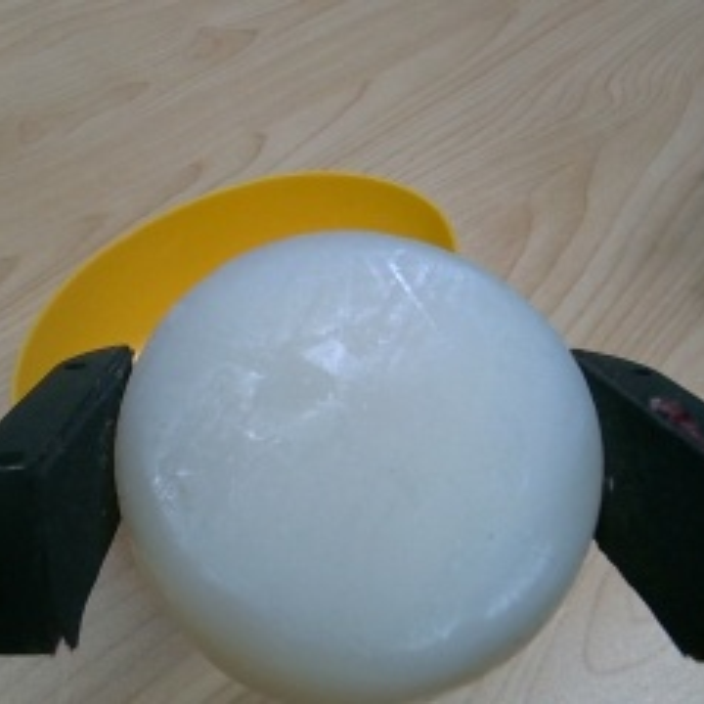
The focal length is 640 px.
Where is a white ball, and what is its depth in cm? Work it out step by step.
Position in the image: (359, 432)
Endpoints: (118, 466), (599, 466)
Apparent size = 599 − 118 = 481 px
True size ≈ 6.1 cm
Distance from the camera = focal length × true size ÷ apparent size = 640 × 6.1 ÷ 481 = 8.1 cm
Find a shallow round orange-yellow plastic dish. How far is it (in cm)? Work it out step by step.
Position in the image: (104, 312)
Endpoints: (33, 323), (415, 191)
Apparent size = √((415 − 33)² + (323 − 191)²) = 404 px
True size ≈ 11.3 cm
Distance from the camera = focal length × true size ÷ apparent size = 640 × 11.3 ÷ 404 = 17.9 cm
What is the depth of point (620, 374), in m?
0.09
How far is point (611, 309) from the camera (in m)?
0.24
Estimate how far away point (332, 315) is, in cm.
8.2
